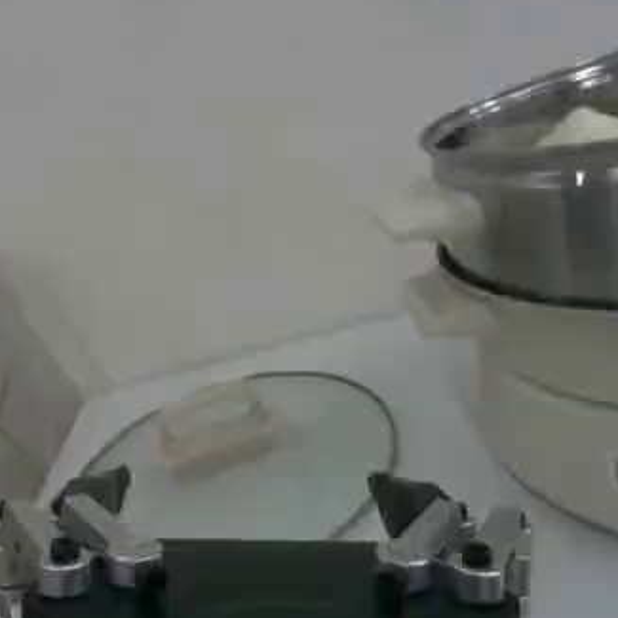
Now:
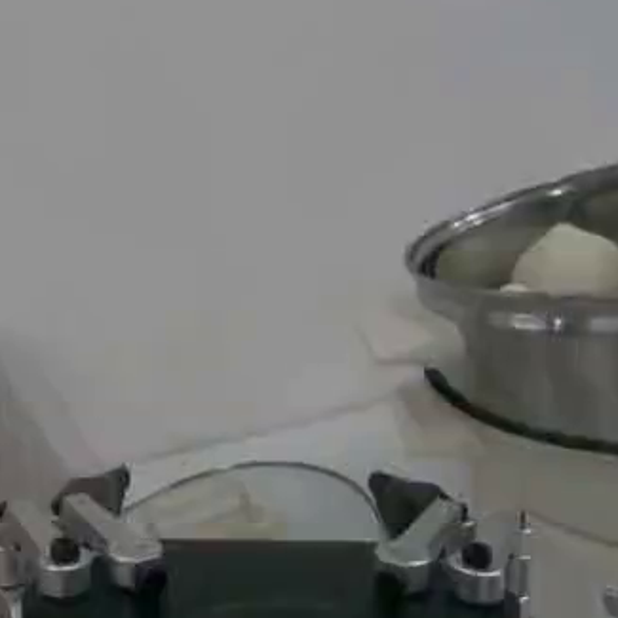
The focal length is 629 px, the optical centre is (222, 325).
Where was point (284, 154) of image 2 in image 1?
[289, 55]
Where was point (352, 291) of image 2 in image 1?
[360, 200]
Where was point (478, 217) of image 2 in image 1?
[495, 104]
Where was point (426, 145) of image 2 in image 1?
[437, 42]
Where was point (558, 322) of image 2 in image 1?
[579, 178]
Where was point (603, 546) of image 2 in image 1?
[615, 413]
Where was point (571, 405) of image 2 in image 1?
[589, 266]
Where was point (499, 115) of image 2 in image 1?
[514, 7]
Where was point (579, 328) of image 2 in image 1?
[600, 181]
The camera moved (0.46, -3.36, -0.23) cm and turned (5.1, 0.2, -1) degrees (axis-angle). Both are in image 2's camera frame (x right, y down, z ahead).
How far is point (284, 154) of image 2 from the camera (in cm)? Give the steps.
In image 1: (289, 55)
Lens distortion: small
With the camera's turn undone = (289, 55) rotated by (-5.1, -0.2, 1) degrees = (289, 120)
Shift in y = 120 - 154 = -34 px
Pixels from centre = 120 - 325 = -205 px
Depth = (focal length · move down - pixels from centre · move ahead) / shift = (629 · (-3.36) - (-205) · (-0.23)) / (-34) = (-2113.44 - 47.15) / (-34) = -2160.59 / (-34) = 63.5 cm
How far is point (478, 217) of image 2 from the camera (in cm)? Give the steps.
In image 1: (495, 104)
Lens distortion: small
With the camera's turn undone = (495, 104) rotated by (-5.1, -0.2, 1) degrees = (489, 170)
Shift in y = 170 - 217 = -47 px
Pixels from centre = 170 - 325 = -155 px
Depth = (focal length · move down - pixels from centre · move ahead) / shift = (629 · (-3.36) - (-155) · (-0.23)) / (-47) = (-2113.44 - 35.65) / (-47) = -2149.09 / (-47) = 45.7 cm
